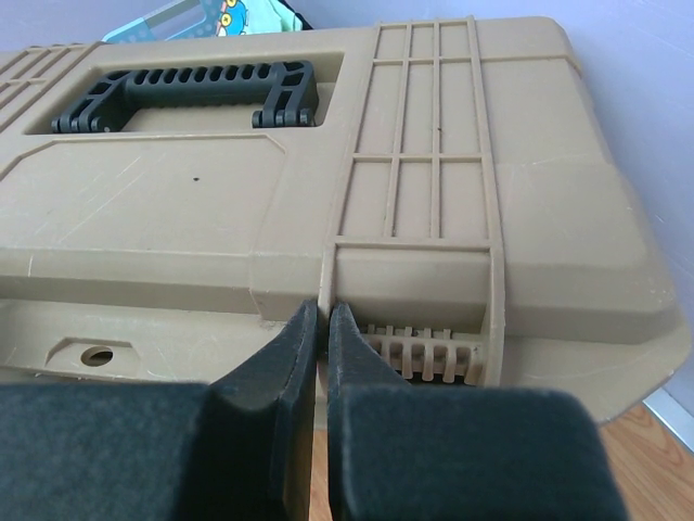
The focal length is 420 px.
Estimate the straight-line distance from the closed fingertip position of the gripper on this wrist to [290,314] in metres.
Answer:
0.020

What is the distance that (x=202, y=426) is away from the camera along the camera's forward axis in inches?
1.50

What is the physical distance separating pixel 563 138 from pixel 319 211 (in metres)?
0.107

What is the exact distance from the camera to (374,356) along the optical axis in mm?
95

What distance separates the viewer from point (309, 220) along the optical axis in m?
0.161

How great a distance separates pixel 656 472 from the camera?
303 mm

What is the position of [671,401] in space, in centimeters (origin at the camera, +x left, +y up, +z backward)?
(-25.4, -11.1, -32.3)

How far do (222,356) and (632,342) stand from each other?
0.482ft

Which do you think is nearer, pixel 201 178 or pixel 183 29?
pixel 201 178

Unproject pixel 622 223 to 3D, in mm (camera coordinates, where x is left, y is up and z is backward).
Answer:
(-97, 12, -146)

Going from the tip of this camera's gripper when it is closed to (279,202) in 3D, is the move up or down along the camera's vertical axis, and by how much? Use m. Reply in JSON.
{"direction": "up", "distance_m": 0.042}

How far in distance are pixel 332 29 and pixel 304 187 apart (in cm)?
15.0

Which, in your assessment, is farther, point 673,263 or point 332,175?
point 673,263

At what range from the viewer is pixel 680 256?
0.264 meters

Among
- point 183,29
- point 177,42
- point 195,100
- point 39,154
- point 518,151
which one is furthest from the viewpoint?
point 183,29

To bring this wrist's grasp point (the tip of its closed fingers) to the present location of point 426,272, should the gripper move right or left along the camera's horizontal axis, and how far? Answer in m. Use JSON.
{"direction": "right", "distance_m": 0.034}

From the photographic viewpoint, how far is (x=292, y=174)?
0.180 meters

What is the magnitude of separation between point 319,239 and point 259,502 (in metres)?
0.102

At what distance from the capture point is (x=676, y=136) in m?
0.228

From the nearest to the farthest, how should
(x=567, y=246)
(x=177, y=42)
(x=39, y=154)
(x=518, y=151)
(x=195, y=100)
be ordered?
(x=567, y=246) < (x=518, y=151) < (x=39, y=154) < (x=195, y=100) < (x=177, y=42)

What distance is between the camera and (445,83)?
8.30 inches

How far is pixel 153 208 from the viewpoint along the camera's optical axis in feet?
0.585

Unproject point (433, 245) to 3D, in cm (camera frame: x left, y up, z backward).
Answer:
(-3.0, 0.4, -14.3)

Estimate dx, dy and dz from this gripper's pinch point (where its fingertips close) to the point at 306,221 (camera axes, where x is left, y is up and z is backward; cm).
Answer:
(0.8, 3.3, -1.2)

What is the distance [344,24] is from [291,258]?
0.449m

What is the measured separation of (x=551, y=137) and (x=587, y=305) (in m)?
0.078

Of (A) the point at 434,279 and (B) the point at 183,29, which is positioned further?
(B) the point at 183,29
